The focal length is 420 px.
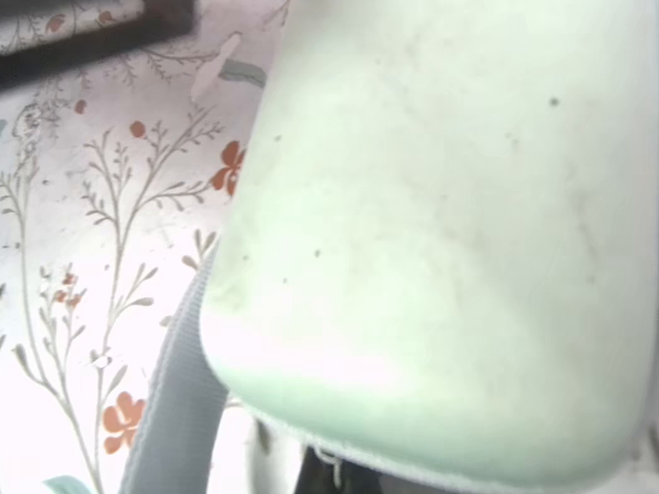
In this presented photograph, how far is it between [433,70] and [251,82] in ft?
0.280

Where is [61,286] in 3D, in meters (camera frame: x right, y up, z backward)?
(-0.093, -0.012, -0.149)

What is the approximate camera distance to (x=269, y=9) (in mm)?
161

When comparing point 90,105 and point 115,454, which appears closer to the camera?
point 115,454

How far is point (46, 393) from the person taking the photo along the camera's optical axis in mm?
137

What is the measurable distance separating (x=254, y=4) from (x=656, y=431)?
17.6 centimetres

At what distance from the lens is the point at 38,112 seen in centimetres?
18.6

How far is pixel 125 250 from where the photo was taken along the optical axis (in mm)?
145

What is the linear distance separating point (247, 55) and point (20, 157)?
107mm

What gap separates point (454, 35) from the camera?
8.8 centimetres

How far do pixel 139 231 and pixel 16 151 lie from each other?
8.4 centimetres

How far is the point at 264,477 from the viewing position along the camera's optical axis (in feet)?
0.355

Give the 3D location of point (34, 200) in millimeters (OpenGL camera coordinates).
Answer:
(-116, 17, -168)

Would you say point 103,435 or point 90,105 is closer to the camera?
point 103,435

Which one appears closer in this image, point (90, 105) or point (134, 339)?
point (134, 339)

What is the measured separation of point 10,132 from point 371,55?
17.9 cm

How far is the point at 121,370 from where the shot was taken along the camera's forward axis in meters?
0.131

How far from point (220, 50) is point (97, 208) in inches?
2.85

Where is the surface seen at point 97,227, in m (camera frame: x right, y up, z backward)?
(-0.083, 0.007, -0.153)

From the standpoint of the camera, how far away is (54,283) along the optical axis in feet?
0.495

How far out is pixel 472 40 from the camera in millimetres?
87
